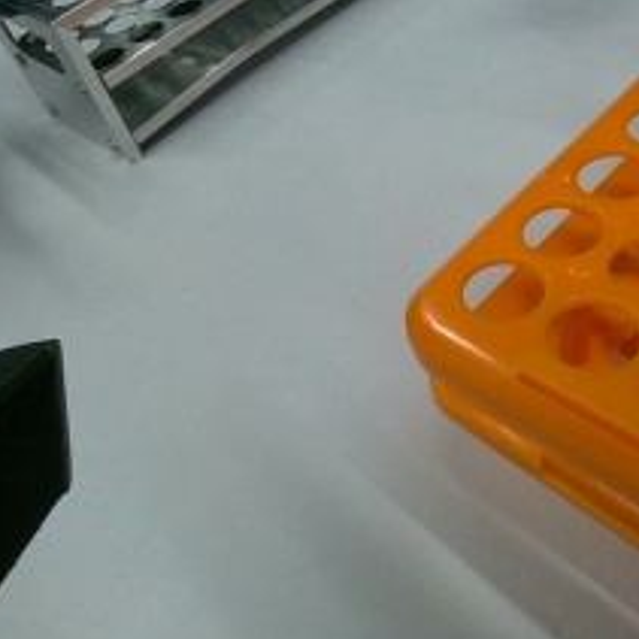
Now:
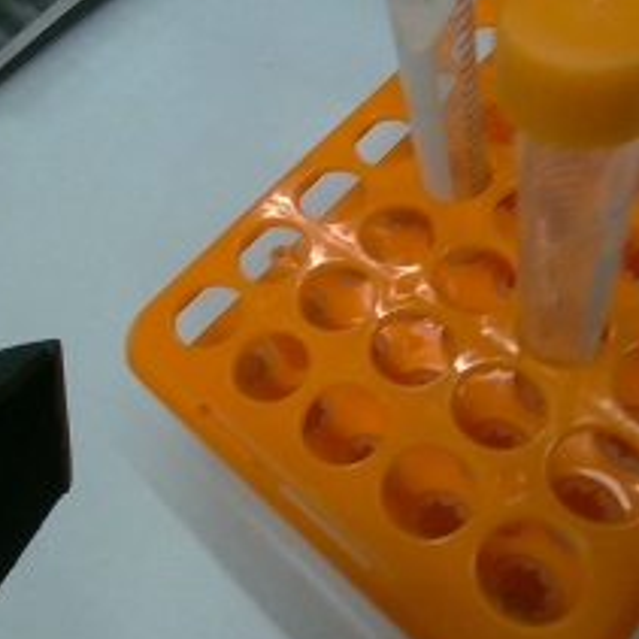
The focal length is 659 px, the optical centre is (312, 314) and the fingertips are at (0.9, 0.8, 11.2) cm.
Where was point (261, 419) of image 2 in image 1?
[596, 384]
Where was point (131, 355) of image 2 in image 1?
[417, 332]
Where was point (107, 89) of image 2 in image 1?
[290, 125]
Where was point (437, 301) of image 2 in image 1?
out of view
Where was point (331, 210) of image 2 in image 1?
[617, 188]
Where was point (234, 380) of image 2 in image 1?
[551, 348]
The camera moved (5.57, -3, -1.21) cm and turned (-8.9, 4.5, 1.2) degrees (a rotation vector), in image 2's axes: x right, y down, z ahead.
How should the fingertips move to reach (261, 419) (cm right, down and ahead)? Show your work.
Match in image 1: (596, 384)
Lens distortion: small
With the camera's turn undone = (596, 384) rotated by (8.9, -4.5, -1.2) degrees = (536, 276)
Disparity in x = 536 - 261 = 275 px
Pixels from centre = 536 - 312 = 224 px
Depth = (focal length × move right - pixels from centre × move ahead) / disparity = (659 × 5.57 - 224 × (-1.21)) / 275 = (3670.63 - (-271.04)) / 275 = 3941.67 / 275 = 14.3 cm
Right of the camera = (x - centre x) × depth / focal length = (261 - 312) × 14.3 / 659 = -1.1 cm
Down from the camera = (y - centre y) × depth / focal length = (419 - 314) × 14.3 / 659 = 2.3 cm
From the fingertips = (right, down, depth) - fingertips = (-1.1, 2.3, 14.3) - (0.9, 0.8, 11.2) = (-2.0, 1.5, 3.1) cm
Between the fingers? no
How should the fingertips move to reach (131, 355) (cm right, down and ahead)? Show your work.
Match in image 1: (417, 332)
Lens distortion: small
With the camera's turn undone = (417, 332) rotated by (8.9, -4.5, -1.2) degrees = (364, 228)
Disparity in x = 364 - 131 = 233 px
Pixels from centre = 364 - 312 = 52 px
Depth = (focal length × move right - pixels from centre × move ahead) / disparity = (659 × 5.57 - 52 × (-1.21)) / 233 = (3670.63 - (-62.92)) / 233 = 3733.55 / 233 = 16.0 cm
Right of the camera = (x - centre x) × depth / focal length = (131 - 312) × 16.0 / 659 = -4.4 cm
Down from the camera = (y - centre y) × depth / focal length = (355 - 314) × 16.0 / 659 = 1.0 cm
From the fingertips = (right, down, depth) - fingertips = (-4.4, 1.0, 16.0) - (0.9, 0.8, 11.2) = (-5.3, 0.2, 4.8) cm
Between the fingers? no
